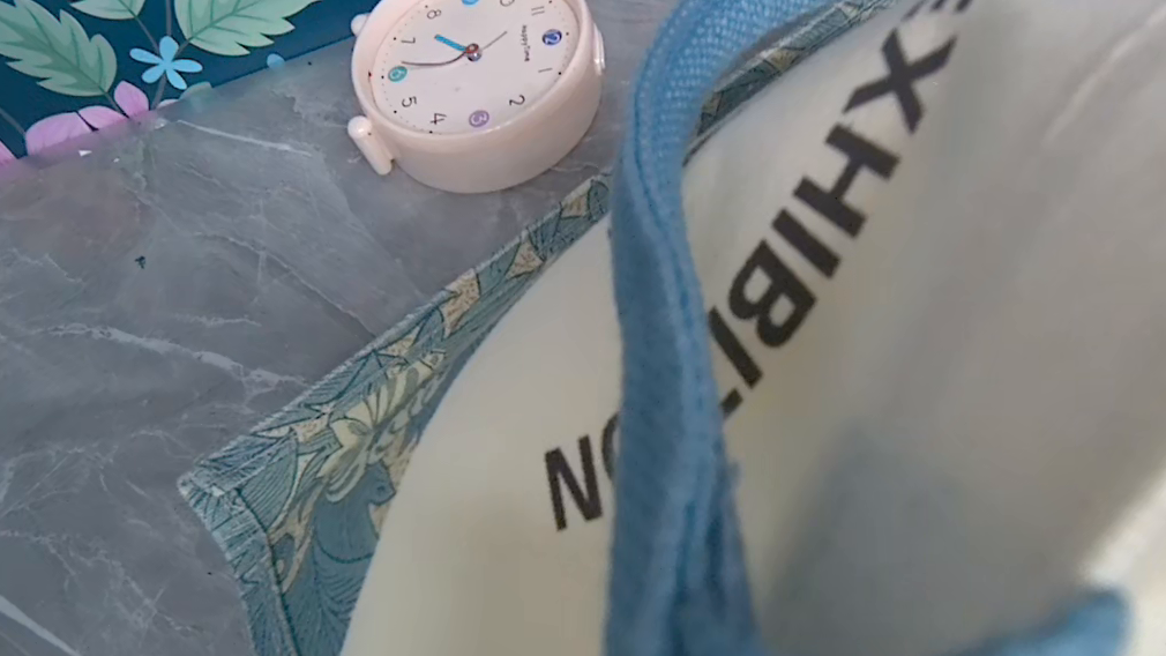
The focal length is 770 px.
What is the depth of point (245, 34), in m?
0.460
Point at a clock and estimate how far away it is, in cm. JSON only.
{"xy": [481, 64], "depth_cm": 39.8}
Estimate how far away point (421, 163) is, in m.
0.393
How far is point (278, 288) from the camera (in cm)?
39.6
